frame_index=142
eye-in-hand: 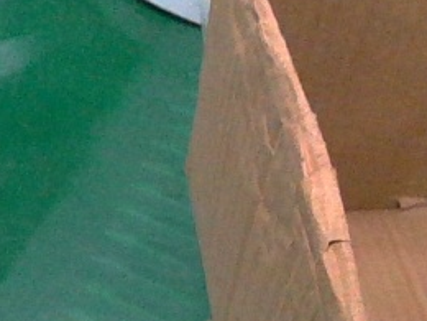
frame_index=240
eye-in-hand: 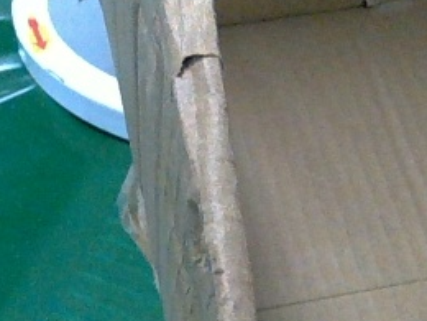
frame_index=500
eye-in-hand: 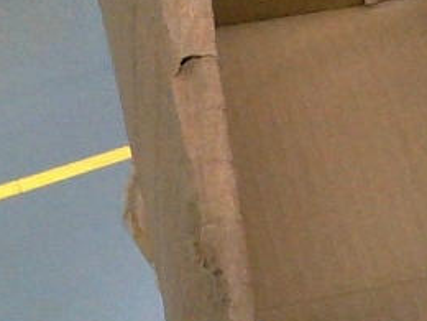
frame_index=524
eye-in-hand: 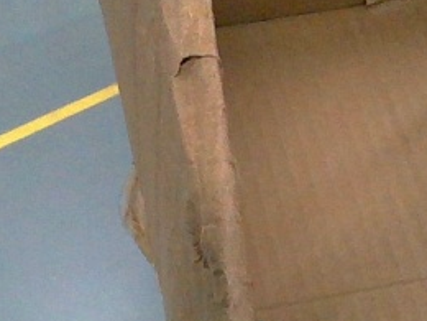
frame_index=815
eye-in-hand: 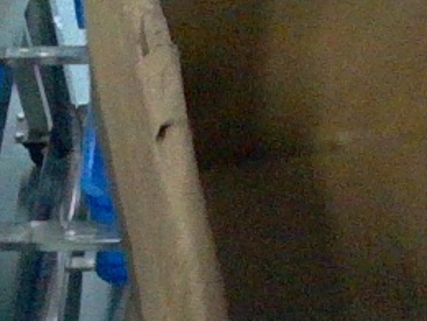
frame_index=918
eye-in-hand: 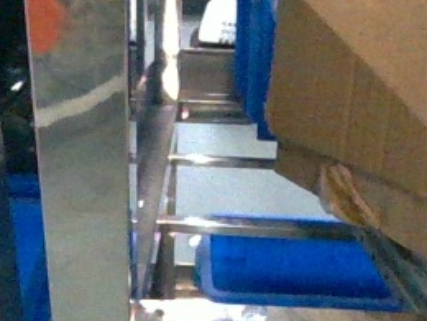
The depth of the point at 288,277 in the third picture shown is 11.0 in.
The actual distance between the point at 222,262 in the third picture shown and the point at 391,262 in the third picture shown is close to 8.8 in.
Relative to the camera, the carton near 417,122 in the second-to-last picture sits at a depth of 15.5 in.
